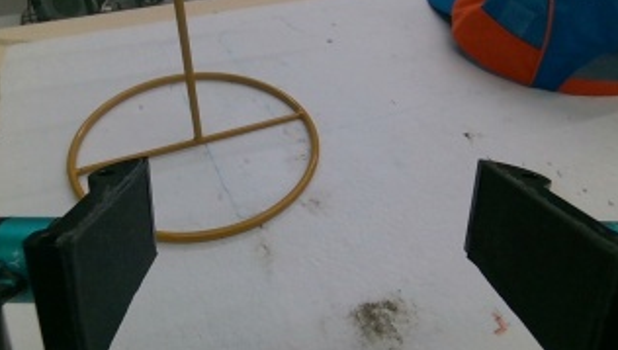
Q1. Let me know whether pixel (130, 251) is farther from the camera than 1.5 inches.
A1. yes

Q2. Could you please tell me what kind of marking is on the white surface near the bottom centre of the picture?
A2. A dark, speckled smudge

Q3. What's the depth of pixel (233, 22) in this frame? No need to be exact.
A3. about 16 inches

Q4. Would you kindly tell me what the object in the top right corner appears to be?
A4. A blue and orange cap

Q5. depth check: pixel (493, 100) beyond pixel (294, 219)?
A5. yes

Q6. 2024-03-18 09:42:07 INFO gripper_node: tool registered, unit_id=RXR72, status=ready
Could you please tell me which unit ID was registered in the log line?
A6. RXR72

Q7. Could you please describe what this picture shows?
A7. Two black gripper fingers are open above a marked white surface, with a brown round wire base and upright rod on the left and a colourful item at the top right.

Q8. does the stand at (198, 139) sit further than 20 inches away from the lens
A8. no

